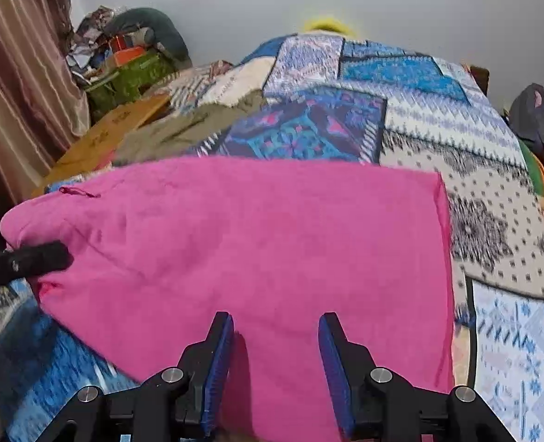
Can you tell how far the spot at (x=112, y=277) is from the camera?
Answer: Around 0.150m.
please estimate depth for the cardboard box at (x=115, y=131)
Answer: Close to 0.798m.
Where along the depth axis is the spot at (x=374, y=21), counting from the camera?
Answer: Maybe 1.182m.
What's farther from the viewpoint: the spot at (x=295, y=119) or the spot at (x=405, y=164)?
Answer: That would be the spot at (x=295, y=119).
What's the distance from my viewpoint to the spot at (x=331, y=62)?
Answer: 0.622m or so.
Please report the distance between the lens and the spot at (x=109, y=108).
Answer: 1.536m.
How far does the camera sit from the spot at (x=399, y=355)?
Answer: Roughly 0.131m from the viewpoint.
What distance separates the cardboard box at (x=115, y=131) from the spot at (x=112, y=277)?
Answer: They're about 0.834m apart.
